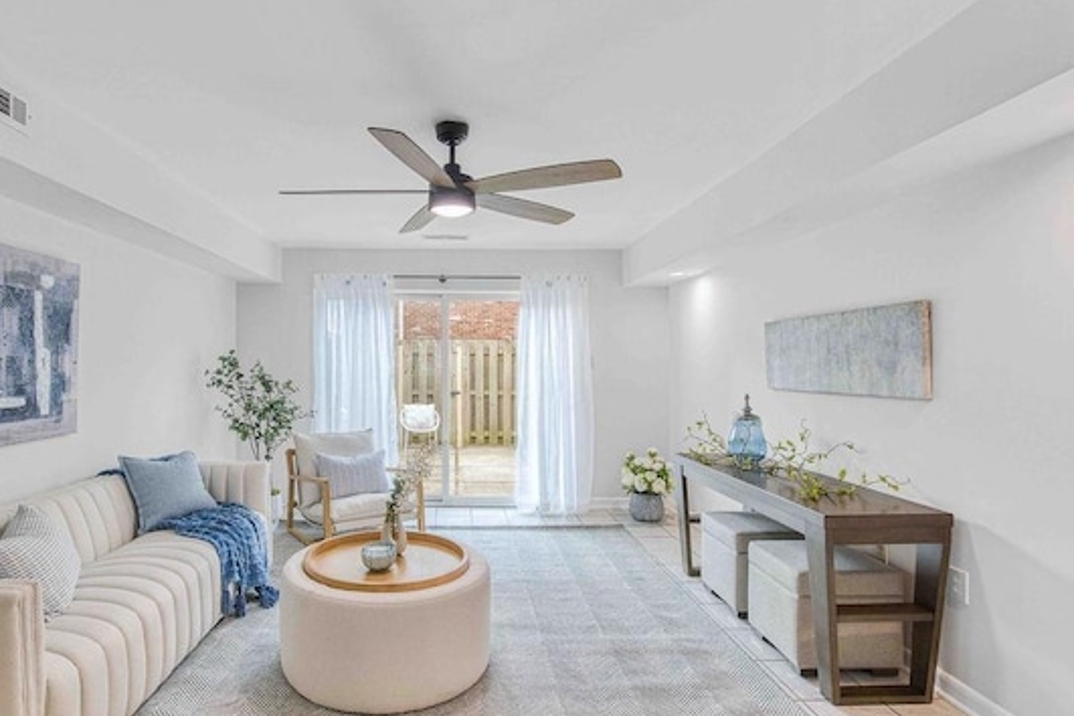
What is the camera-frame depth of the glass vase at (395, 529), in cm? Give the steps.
Edges: (397, 508), (397, 557)
Real span across the line of sight ≈ 23.7 cm
Apparent span = 557 - 508 = 49 px
Focal length ≈ 650 px
Depth = focal length * real span / apparent span = 650 * 23.7 / 49 = 314.4 cm
